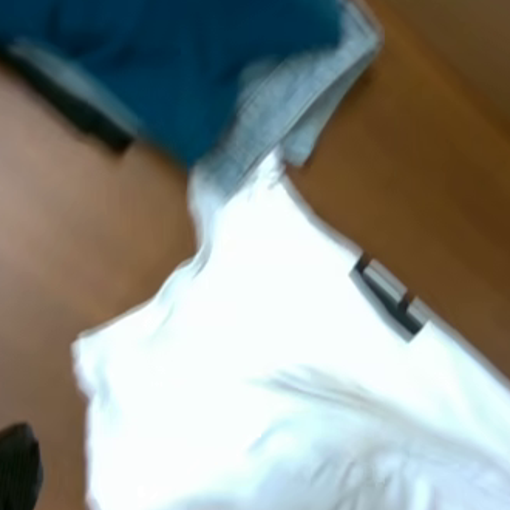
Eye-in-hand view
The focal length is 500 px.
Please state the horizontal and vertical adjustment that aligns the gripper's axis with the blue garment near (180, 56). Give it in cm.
left 7.3 centimeters and up 5.4 centimeters
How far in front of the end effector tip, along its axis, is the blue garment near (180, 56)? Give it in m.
approx. 0.299 meters
